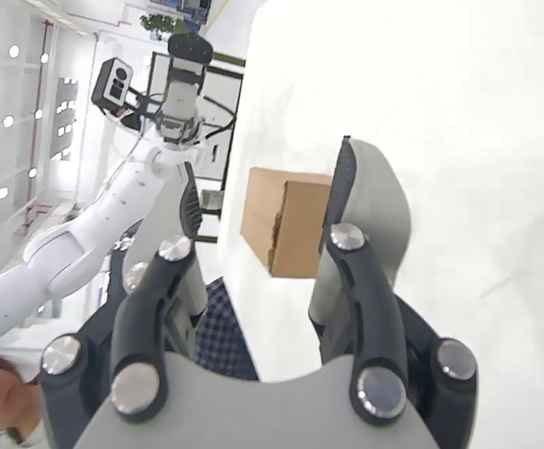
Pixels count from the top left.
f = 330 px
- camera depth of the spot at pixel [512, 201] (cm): 16.4
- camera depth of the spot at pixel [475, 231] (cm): 18.6
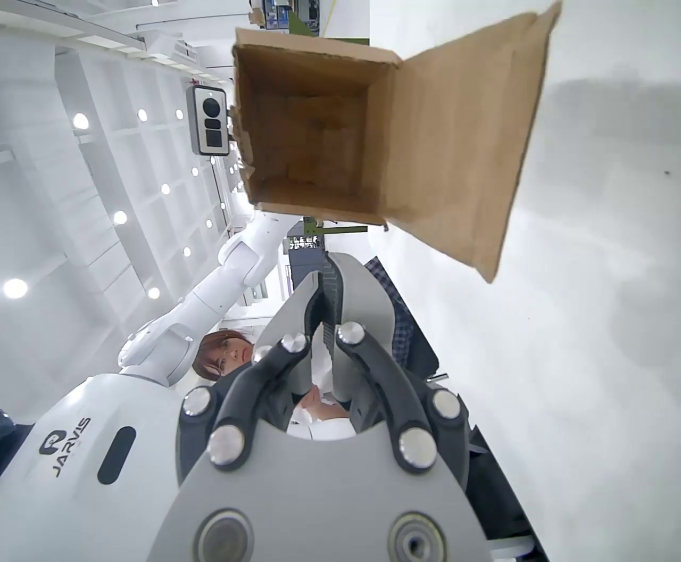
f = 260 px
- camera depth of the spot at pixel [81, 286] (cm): 391.4
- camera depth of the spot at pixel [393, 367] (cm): 7.5
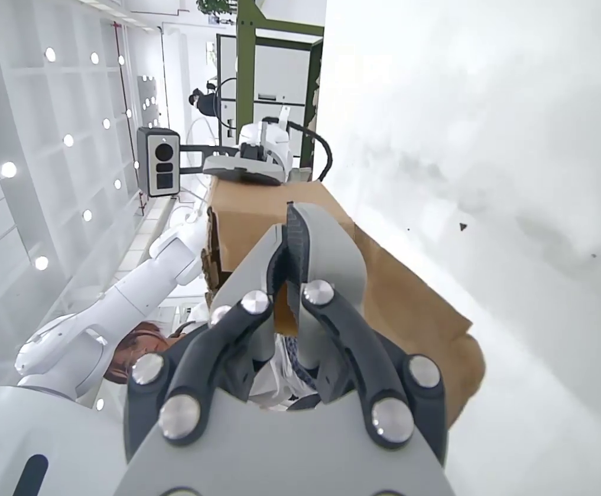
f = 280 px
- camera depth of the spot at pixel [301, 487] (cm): 5.0
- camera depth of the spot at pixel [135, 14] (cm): 541.9
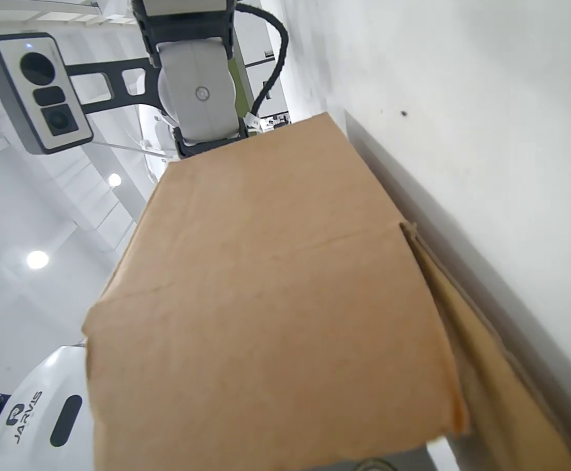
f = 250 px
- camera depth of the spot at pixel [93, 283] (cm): 425.8
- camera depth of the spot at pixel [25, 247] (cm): 347.7
